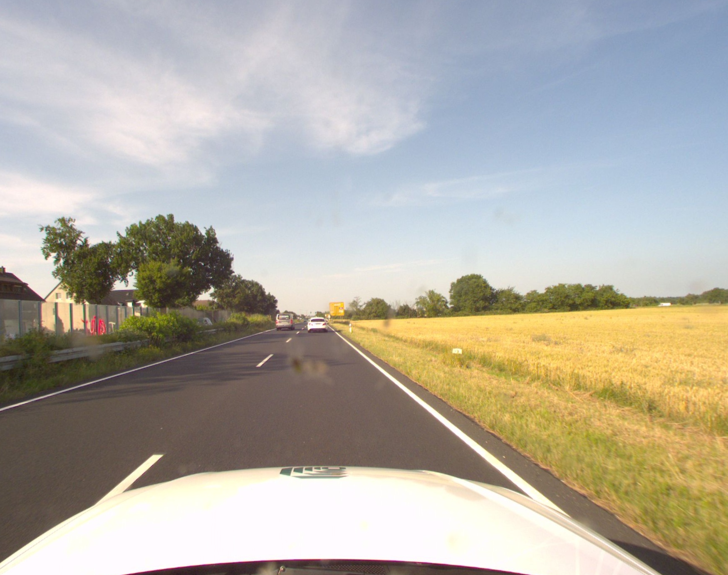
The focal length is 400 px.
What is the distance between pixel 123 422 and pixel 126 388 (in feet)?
10.9

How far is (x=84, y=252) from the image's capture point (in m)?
41.4

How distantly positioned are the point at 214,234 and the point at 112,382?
67.9m

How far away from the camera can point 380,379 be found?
959 centimetres

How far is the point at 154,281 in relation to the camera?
2243 inches

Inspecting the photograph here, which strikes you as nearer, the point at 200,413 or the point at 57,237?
the point at 200,413

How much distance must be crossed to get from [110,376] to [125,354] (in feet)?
14.2

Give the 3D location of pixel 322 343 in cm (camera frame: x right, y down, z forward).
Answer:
(-250, 311, 2231)

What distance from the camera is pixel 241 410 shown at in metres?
6.31

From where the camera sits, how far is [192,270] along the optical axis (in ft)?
232

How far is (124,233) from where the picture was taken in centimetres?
6472

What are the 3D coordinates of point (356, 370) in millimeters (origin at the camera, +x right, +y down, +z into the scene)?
(-303, 2286, 11181)

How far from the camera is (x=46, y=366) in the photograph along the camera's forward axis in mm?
8785

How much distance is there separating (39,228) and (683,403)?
2152 inches

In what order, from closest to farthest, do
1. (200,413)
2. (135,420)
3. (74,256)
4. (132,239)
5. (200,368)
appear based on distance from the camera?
(135,420) → (200,413) → (200,368) → (74,256) → (132,239)

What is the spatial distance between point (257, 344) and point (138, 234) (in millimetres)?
52067

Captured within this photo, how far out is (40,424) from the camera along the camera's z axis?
207 inches

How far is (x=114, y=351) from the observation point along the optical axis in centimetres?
1270

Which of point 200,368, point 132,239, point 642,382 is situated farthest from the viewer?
point 132,239

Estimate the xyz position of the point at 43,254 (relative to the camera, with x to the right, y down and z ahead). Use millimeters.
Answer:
(-35354, -3662, 39907)

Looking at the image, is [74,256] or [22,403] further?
[74,256]

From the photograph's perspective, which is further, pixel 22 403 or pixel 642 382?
pixel 642 382

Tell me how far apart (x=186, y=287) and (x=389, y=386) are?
62.4m
